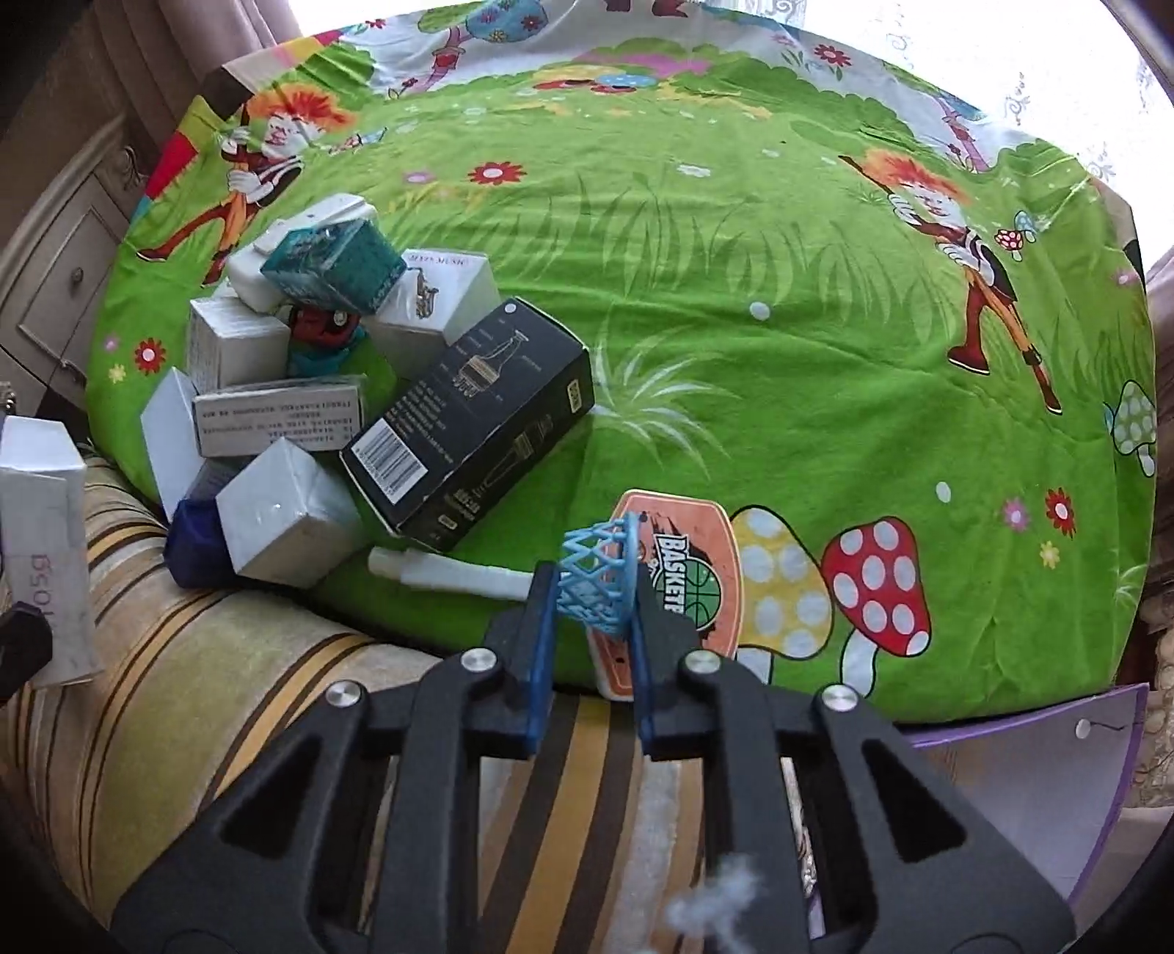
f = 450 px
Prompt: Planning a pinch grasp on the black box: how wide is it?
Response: 5.0 cm

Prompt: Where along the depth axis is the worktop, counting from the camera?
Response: 19.8 cm

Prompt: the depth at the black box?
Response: 13.4 cm

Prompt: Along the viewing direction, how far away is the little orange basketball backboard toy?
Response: 12.9 cm

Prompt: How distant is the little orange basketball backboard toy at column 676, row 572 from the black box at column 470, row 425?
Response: 7.6 cm

